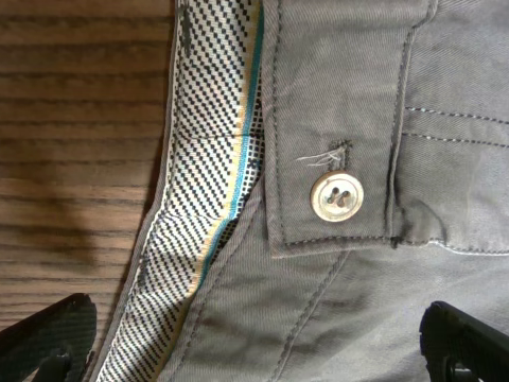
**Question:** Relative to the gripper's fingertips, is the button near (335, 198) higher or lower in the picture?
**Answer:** higher

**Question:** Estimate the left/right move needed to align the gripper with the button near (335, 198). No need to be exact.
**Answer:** right 2 cm

